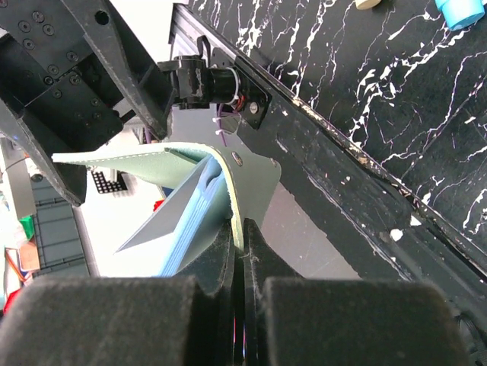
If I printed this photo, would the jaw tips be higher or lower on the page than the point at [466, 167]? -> In the photo, the jaw tips appear lower than the point at [466, 167].
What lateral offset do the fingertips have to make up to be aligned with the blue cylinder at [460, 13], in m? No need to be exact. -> Looks like 0.18 m right.
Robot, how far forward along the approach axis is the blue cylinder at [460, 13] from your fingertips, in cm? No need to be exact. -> Approximately 18 cm.
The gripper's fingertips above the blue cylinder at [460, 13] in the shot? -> No.
